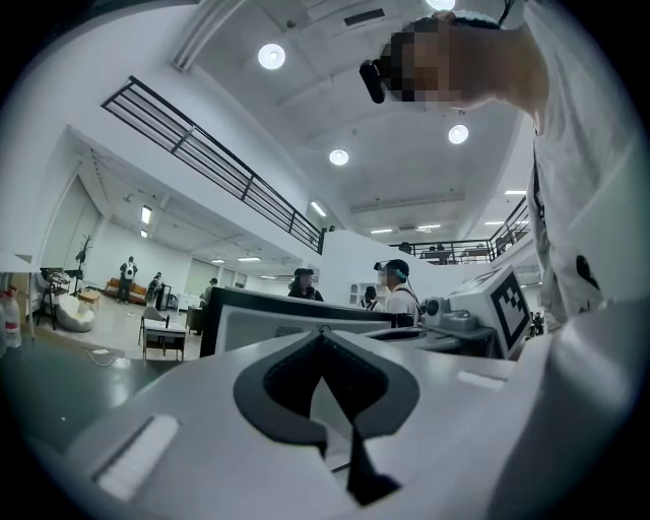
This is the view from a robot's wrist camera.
Tell me the distance from the viewpoint to the point at column 234, row 158. Answer in meters. Leave out the unit.
2.59
Okay, the point at column 407, row 192 versus the point at column 453, row 224: which one's closer to the camera?
point at column 407, row 192
ok so the point at column 430, row 253 and the point at column 243, row 166, which one is further away from the camera in this shot
point at column 430, row 253
Judging by depth only, is the point at column 275, row 124 nearer to the viewer than the point at column 294, row 139?
yes
Measure the straight-line distance from the point at column 453, row 224 to the point at column 243, row 166. Answer in meters. Leave out the unit.
9.32
